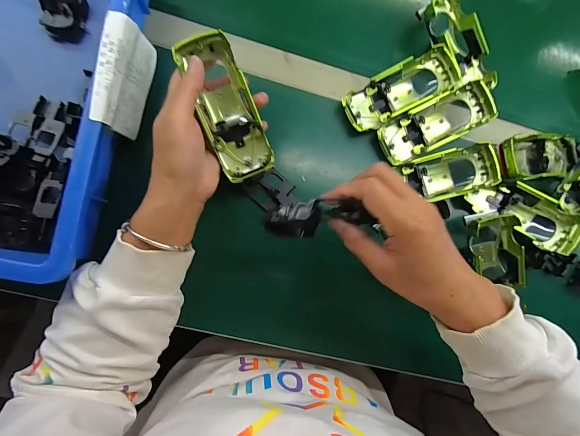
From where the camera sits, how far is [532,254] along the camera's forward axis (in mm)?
393

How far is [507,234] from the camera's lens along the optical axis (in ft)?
1.169

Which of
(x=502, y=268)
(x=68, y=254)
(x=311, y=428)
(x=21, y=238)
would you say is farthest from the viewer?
(x=502, y=268)

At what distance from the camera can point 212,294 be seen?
0.358m

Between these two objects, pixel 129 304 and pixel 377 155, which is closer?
pixel 129 304

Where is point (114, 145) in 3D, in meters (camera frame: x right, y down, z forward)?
(-0.185, -0.076, 0.322)

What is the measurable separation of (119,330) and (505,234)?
1.367 ft

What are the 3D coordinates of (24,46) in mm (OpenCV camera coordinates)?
(-285, -184, 328)

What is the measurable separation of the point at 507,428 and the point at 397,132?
31.3 cm

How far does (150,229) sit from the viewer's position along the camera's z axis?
0.849 ft

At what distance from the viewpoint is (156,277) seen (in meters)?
0.270

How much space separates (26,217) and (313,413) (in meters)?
0.306

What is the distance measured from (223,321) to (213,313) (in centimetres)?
1.6

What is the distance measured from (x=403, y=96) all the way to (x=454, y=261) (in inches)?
9.39

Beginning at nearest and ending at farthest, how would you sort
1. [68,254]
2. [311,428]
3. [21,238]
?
[311,428], [68,254], [21,238]

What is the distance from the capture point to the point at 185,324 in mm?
337

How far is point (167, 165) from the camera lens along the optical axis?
25.1 centimetres

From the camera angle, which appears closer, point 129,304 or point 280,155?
point 129,304

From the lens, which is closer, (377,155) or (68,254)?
(68,254)

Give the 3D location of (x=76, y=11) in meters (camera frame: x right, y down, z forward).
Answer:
(-0.229, -0.221, 0.328)

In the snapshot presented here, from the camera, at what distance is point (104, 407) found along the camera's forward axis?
0.252 metres

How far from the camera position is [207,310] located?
352mm

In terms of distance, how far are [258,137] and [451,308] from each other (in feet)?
0.762
